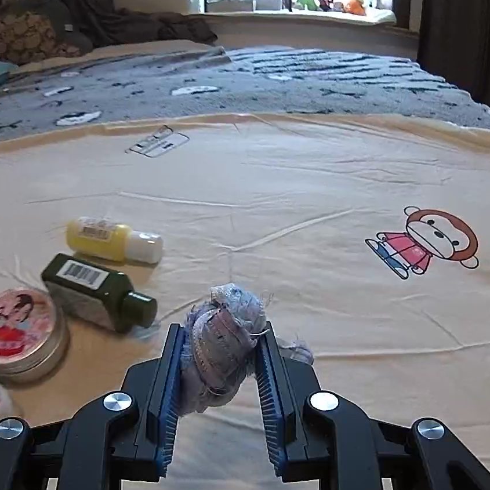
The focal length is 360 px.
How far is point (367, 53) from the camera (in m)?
1.324
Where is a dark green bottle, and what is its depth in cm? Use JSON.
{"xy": [89, 291], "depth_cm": 21.1}
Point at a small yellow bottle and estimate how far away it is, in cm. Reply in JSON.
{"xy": [95, 236], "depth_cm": 27.6}
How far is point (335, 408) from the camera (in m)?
0.072
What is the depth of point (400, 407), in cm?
17.1
